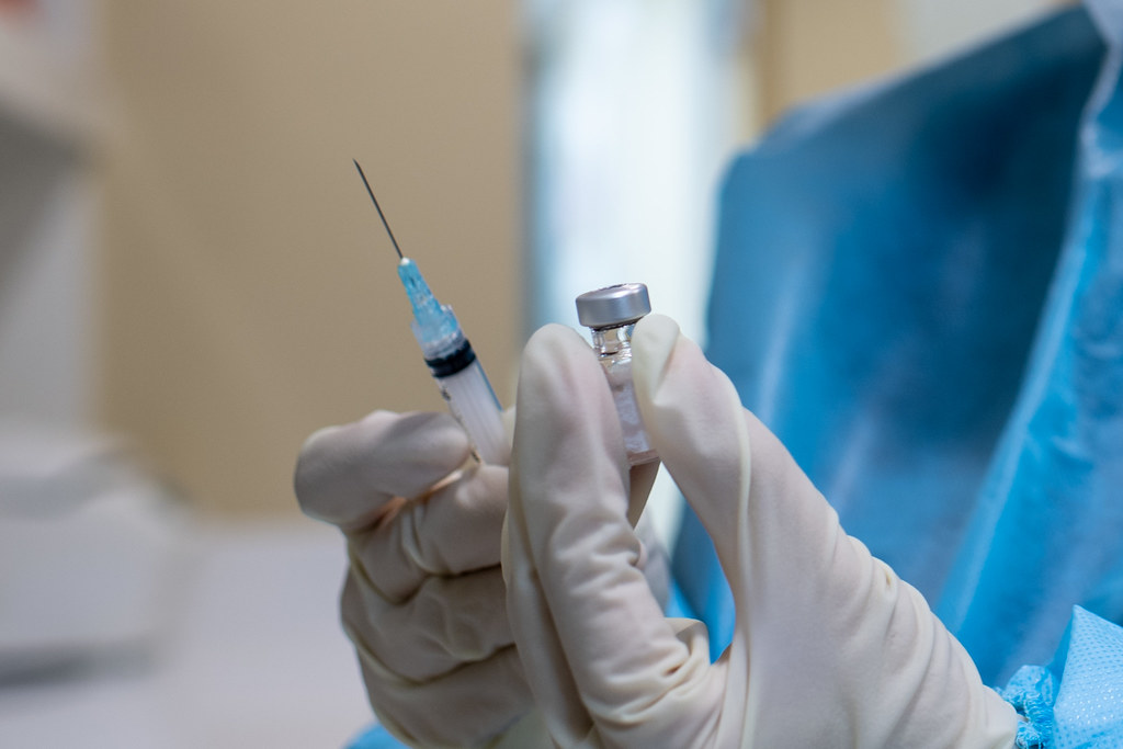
### From where this photo was taken, how far away is the vaccine vial, in centimetres?
20.1

### From where this photo was taken, how far away is the silver metal vial cap at pixel (613,306), in centimetres?
18.7

### From where this photo was taken, how far away is the syringe, in centimetres?
22.7

### From where this photo was taken, how far away is point (569,413), in centimetres?
18.3

